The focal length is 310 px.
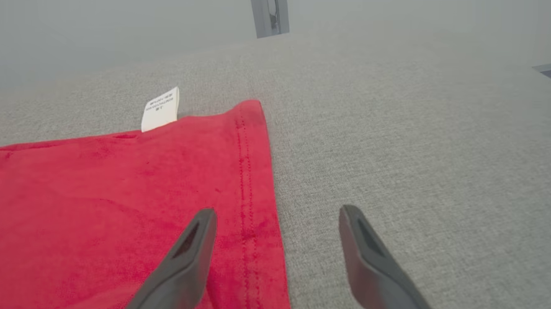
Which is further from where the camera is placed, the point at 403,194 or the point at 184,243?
the point at 403,194

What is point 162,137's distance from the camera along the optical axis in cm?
20.1

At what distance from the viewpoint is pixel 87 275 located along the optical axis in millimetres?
134

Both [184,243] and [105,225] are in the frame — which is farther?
[105,225]

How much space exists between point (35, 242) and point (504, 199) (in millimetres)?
242

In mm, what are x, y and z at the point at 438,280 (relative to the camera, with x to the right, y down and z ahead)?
(69, 54, 127)

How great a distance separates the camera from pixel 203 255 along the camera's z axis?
85 mm

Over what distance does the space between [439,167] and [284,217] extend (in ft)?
0.30

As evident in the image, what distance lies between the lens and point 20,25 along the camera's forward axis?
513 millimetres

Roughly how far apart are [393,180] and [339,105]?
0.08 metres

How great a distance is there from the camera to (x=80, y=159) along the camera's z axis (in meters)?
0.20

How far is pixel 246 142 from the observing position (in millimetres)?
187

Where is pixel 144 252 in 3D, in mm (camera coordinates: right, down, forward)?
(-62, 47, 142)

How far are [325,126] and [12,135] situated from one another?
0.25m

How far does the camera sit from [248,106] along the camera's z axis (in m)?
0.21

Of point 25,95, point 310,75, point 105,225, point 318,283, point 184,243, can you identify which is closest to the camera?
point 184,243

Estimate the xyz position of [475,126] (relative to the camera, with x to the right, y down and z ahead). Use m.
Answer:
(0.128, -0.018, 0.194)

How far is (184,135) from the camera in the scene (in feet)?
0.65

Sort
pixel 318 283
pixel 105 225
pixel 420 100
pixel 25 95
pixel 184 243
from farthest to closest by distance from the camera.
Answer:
1. pixel 25 95
2. pixel 420 100
3. pixel 105 225
4. pixel 318 283
5. pixel 184 243

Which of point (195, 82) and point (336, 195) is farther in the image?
point (195, 82)

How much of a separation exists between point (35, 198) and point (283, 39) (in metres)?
0.26

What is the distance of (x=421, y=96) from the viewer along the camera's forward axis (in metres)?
0.22

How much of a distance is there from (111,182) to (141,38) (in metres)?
0.49
